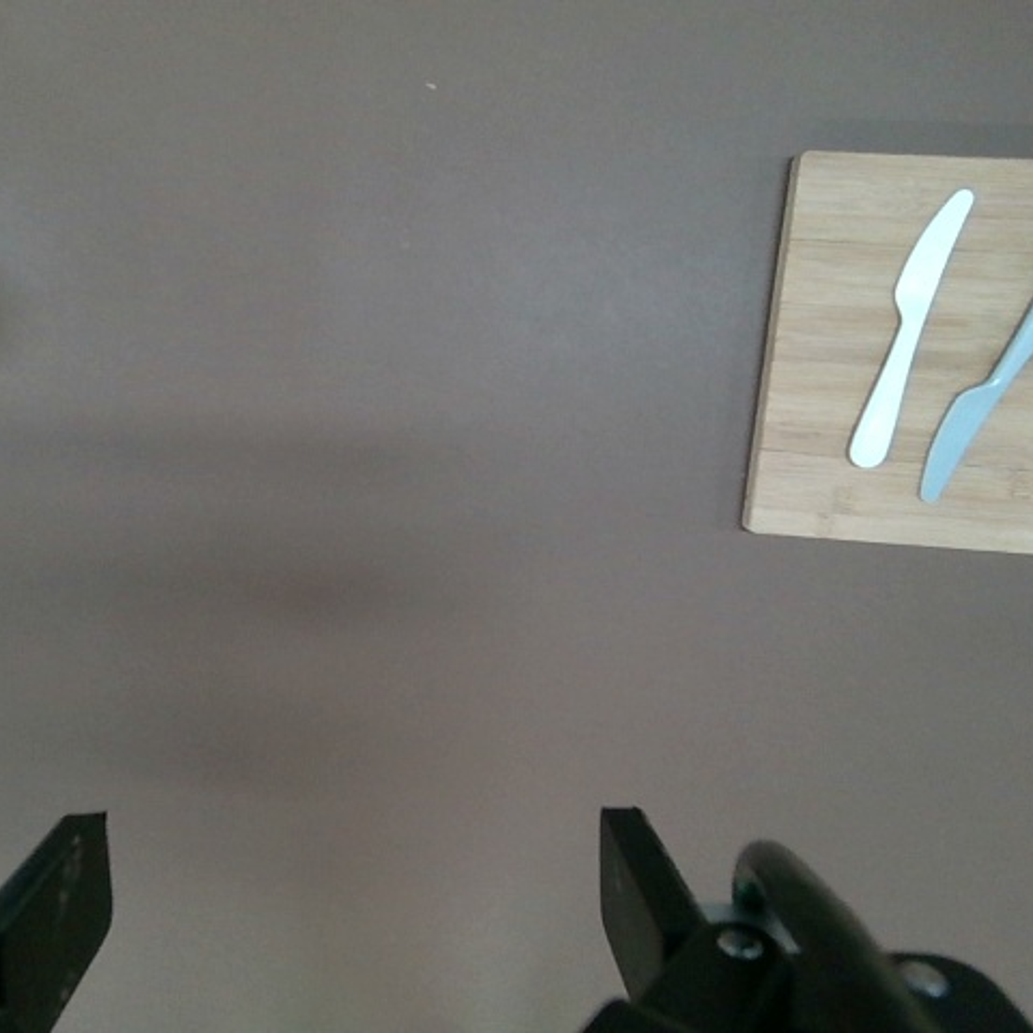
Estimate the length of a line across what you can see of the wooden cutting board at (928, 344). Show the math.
True size ≈ 23.8 cm
Endpoints: (918, 543), (938, 158)
Apparent size = √((938 - 918)² + (543 - 158)²) = 386 px
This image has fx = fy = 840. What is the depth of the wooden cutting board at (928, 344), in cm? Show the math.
Distance = focal length × true size / apparent size = 840 × 23.8 / 386 = 51.8 cm
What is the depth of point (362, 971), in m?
0.640
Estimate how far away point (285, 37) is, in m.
0.526
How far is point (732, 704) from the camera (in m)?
0.581
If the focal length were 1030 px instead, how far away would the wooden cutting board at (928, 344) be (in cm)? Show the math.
Distance = focal length × true size / apparent size = 1030 × 23.8 / 386 = 63.5 cm
